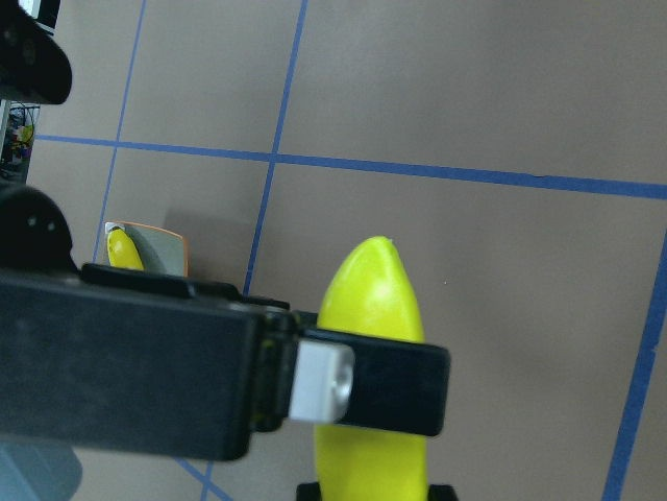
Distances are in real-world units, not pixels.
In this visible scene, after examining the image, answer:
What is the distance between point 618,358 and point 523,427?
86 mm

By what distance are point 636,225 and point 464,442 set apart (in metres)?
0.21

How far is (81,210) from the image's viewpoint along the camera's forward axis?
0.88m

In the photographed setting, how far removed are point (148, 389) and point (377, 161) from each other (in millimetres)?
405

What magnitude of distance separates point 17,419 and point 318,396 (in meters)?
0.06

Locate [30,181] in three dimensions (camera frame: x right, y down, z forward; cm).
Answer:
(-67.2, -15.0, 106.4)

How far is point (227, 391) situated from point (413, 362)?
1.70 inches

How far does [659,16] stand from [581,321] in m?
0.22

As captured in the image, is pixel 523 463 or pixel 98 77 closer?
pixel 523 463

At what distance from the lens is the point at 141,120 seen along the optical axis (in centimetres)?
77.7

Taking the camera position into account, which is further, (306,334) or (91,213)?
(91,213)

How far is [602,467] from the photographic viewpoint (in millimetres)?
326

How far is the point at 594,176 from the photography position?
13.73 inches

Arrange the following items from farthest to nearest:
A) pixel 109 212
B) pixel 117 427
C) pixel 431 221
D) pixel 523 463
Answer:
pixel 109 212, pixel 431 221, pixel 523 463, pixel 117 427

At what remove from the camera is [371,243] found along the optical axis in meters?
0.15

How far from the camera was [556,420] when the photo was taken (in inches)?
13.69

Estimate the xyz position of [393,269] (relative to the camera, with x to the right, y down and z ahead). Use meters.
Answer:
(0.018, 0.006, 0.146)

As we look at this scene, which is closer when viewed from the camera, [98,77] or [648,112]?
[648,112]

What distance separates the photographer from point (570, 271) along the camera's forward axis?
0.35 metres

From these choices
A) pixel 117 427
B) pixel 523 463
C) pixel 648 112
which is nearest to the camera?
pixel 117 427

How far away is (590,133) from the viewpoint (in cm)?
35.3

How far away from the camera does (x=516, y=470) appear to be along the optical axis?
1.184 feet

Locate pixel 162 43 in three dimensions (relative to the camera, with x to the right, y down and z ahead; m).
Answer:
(-0.271, -0.324, 0.759)
